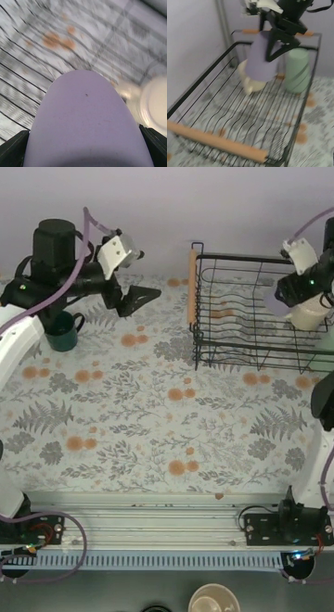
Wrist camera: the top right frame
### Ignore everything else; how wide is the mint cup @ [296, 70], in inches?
3.1 in

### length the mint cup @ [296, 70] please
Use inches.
6.1 in

